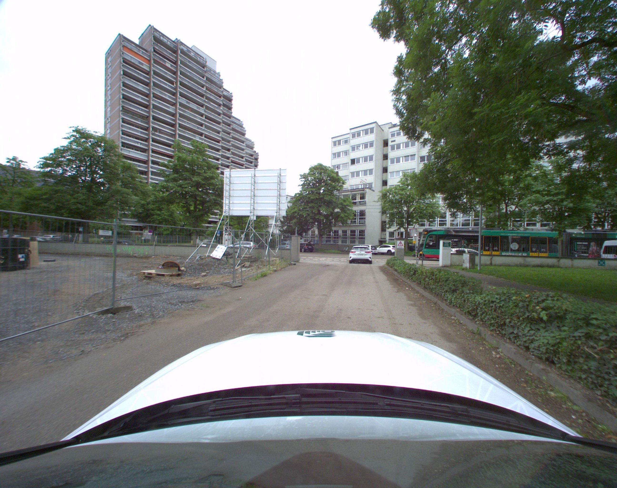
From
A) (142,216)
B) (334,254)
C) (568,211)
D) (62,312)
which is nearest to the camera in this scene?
(62,312)

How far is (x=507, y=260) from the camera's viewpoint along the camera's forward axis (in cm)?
1513

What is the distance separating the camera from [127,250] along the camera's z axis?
19578 mm

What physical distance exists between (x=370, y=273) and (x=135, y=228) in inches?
2632

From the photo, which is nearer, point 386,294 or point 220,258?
point 386,294

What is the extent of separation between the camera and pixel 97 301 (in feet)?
19.2

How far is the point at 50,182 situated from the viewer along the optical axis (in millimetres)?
24832

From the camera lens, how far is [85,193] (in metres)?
24.3

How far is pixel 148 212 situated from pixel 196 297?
4309cm

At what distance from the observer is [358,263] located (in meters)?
17.9

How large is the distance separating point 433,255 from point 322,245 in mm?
25089

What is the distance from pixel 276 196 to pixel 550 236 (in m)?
26.3

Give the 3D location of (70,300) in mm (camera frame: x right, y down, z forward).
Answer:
(-6189, 1453, 5903)

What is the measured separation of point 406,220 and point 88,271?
3824 centimetres

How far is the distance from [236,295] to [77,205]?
31.6 m

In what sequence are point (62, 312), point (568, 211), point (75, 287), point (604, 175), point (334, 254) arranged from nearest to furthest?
point (62, 312) < point (75, 287) < point (604, 175) < point (568, 211) < point (334, 254)

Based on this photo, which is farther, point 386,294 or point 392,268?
point 392,268

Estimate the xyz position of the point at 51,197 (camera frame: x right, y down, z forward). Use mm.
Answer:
(-25477, -4335, 22488)

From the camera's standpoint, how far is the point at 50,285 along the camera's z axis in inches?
297

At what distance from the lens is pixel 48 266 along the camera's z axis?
469 inches

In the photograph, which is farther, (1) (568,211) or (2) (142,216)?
(2) (142,216)

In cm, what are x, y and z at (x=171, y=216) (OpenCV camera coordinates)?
(-2613, -483, 4262)

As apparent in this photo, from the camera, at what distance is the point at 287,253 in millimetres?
17368
